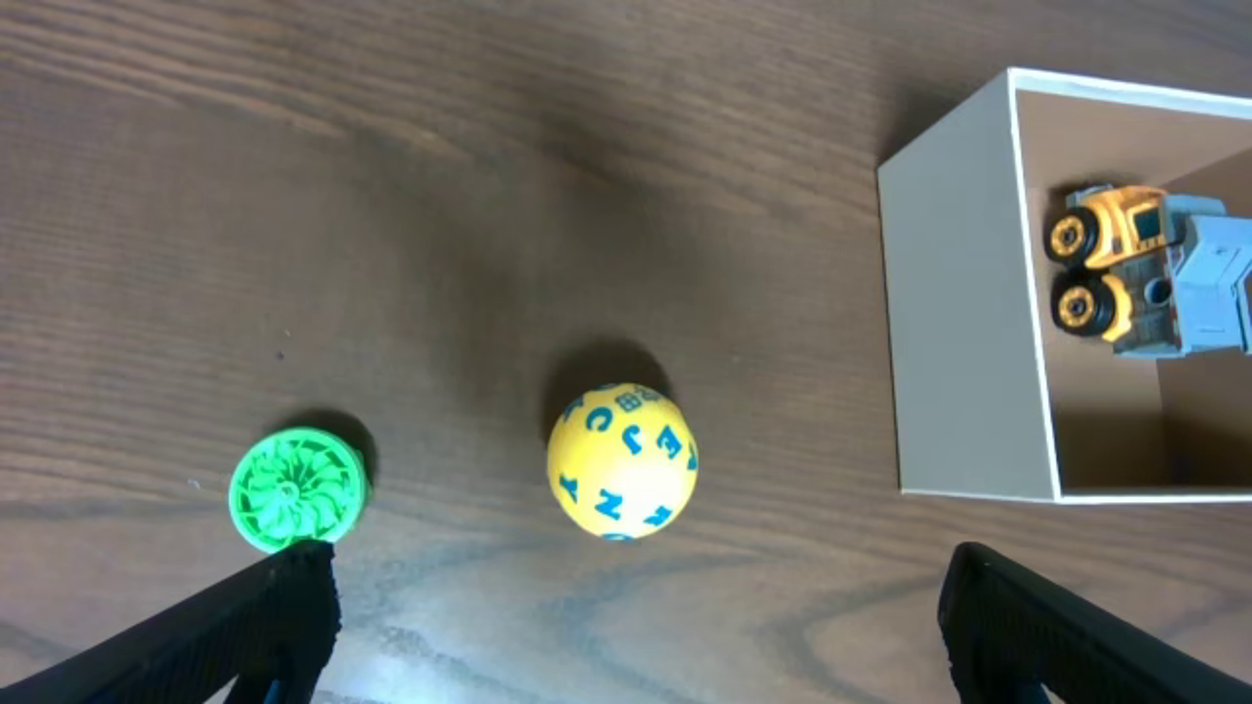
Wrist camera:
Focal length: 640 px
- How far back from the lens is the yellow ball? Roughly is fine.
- I'd say 25 cm.
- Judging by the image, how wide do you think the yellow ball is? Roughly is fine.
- 6 cm, roughly.
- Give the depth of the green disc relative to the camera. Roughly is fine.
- 26 cm from the camera.
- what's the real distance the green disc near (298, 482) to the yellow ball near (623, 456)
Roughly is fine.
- Roughly 13 cm.
